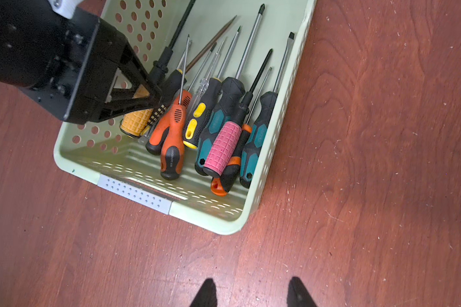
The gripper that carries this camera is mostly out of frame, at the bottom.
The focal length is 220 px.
Q: Horizontally speaking, is the pink handle right of the tool tip?
A: No
Q: What distance separates the pale green perforated bin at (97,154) from the camera, in mm? A rough figure will do. Just the number.
A: 258
Q: As viewed from the wrist camera, by how much is the pink handle above or below the gripper's line, in mm? A rough figure will do. Just the number. Positive means down.
A: -5
Q: Forward gap along the tool axis between gripper tips and the pink handle, in mm? A rough figure will do. Just the number.
A: 151
Q: do i go right to grab the pale green perforated bin?
A: No
